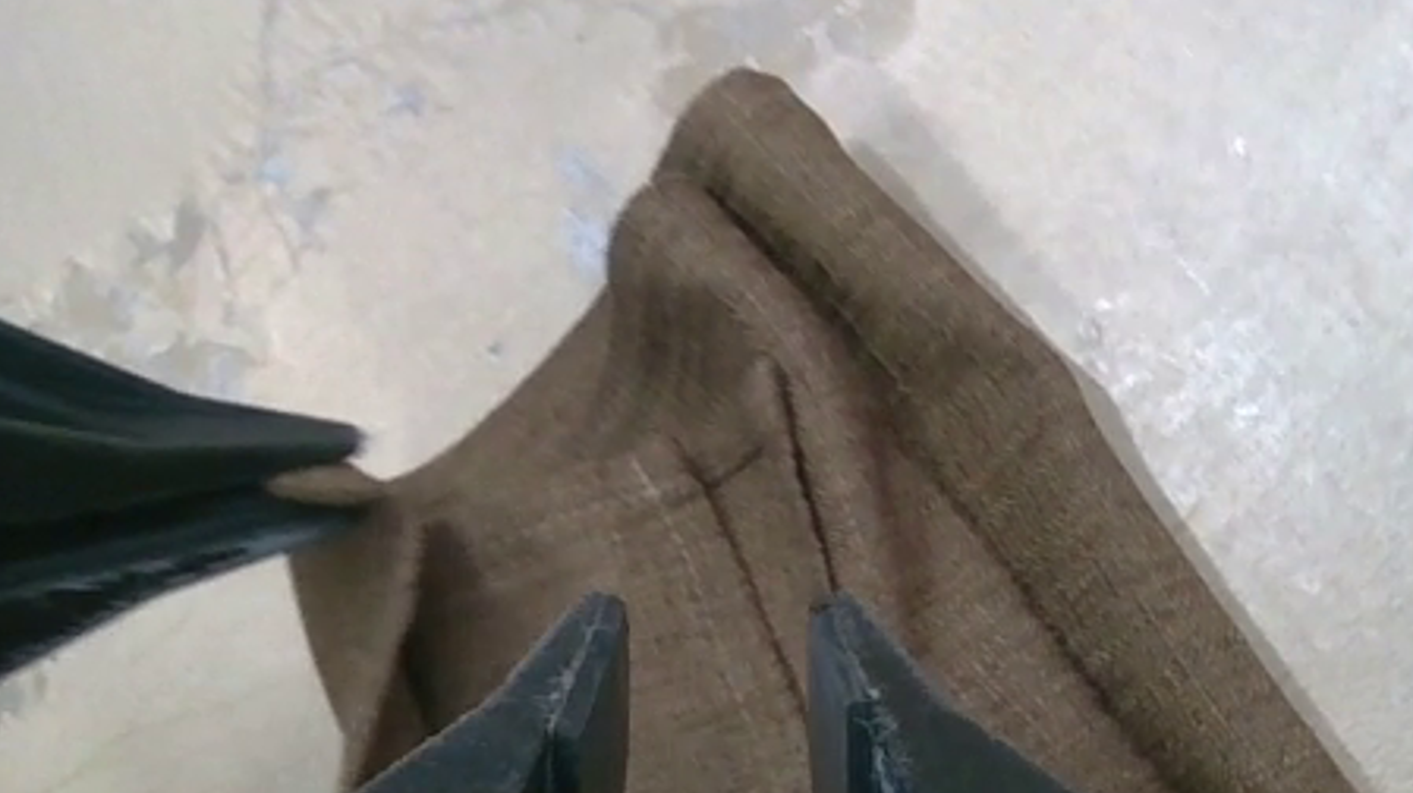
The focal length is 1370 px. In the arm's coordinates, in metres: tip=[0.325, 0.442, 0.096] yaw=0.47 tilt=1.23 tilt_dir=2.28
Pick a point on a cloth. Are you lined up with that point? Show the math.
Cloth: pixel (800, 429)
Spot straight below the gripper: (1004, 691)
Gap right in the image ≈ -0.022 m
Gap up in the image ≈ 0.040 m
Image right, in the arm's axes = (cos(yaw), sin(yaw)) = (cos(0.47), sin(0.47)) = (0.892, 0.453)
Image up, in the arm's axes = (-sin(yaw), cos(yaw)) = (-0.453, 0.892)
Move = gap right * image right + gap up * image up = -0.022 * (0.892, 0.453) + 0.040 * (-0.453, 0.892) = (-0.038, 0.026) m
Target = tip + move = (0.325, 0.442) + (-0.038, 0.026) = (0.287, 0.468) m
Distance to move = sqrt((-0.038)^2 + 0.026^2) = 0.046 m
Lined up (within 0.02 m)? 0.046 >= 0.02, so no
